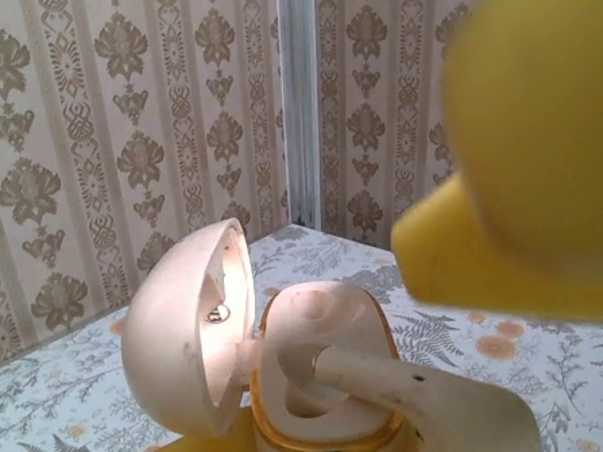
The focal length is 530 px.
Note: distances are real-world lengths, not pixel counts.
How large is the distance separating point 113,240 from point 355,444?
65.2 cm

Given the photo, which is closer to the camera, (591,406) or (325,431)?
(325,431)

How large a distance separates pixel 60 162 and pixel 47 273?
128mm

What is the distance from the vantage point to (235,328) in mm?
94

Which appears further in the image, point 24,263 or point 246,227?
point 246,227

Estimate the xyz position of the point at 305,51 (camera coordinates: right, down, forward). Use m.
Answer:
(0.007, -0.265, 0.814)

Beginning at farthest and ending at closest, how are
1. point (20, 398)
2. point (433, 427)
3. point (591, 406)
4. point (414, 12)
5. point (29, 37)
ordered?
point (414, 12), point (29, 37), point (20, 398), point (591, 406), point (433, 427)

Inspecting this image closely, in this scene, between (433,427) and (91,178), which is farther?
(91,178)

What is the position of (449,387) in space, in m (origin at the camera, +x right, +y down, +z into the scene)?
(0.017, 0.018, 0.059)

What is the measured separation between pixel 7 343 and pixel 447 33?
0.645m

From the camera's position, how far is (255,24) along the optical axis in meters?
0.769

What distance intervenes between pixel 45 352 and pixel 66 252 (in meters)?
0.119

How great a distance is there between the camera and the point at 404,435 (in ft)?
0.222

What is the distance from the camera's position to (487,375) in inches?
19.70

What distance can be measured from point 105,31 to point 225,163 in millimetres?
247

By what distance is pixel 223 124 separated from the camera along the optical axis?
76.6 centimetres

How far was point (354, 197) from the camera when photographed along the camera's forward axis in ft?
2.832

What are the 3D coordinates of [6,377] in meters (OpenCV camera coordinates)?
(-0.300, 0.154, 0.534)

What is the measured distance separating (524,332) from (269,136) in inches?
18.97

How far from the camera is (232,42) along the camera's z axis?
747 millimetres

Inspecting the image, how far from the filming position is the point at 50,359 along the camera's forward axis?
558 millimetres

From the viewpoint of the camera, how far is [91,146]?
0.619 meters

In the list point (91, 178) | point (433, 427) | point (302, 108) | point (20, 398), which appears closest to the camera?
point (433, 427)
